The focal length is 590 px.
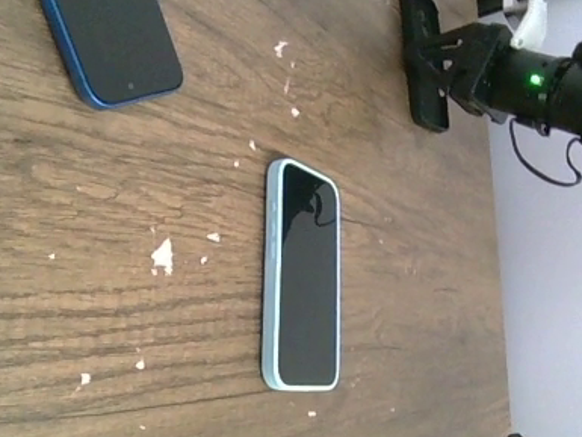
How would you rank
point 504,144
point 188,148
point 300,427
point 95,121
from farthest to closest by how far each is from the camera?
point 504,144 → point 300,427 → point 188,148 → point 95,121

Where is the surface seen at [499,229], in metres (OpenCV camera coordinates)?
(0.297, 0.016, 0.867)

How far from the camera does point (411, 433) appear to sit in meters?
0.526

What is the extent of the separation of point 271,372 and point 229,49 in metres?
0.204

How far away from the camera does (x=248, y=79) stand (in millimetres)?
395

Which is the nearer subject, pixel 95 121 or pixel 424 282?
pixel 95 121

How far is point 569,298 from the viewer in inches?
31.64

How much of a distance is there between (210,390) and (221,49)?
20.8 centimetres

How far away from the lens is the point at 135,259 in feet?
0.961

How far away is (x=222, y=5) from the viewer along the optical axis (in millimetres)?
384

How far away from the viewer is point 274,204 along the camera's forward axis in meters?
0.383

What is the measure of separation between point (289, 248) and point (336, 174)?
0.112 meters

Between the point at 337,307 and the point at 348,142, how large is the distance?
0.484 feet

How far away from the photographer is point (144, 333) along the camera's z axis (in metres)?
0.290

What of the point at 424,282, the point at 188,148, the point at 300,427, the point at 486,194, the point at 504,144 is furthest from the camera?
the point at 504,144

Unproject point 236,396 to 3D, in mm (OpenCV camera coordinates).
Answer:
(-32, 105, 340)

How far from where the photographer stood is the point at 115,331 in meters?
0.275

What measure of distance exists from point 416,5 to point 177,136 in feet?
1.370

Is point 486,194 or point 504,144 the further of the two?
point 504,144

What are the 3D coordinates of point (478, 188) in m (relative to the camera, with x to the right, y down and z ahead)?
(0.239, -0.037, 0.779)

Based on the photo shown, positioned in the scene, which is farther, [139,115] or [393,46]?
[393,46]

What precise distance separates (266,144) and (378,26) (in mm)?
244

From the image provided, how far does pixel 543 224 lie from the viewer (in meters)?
0.836
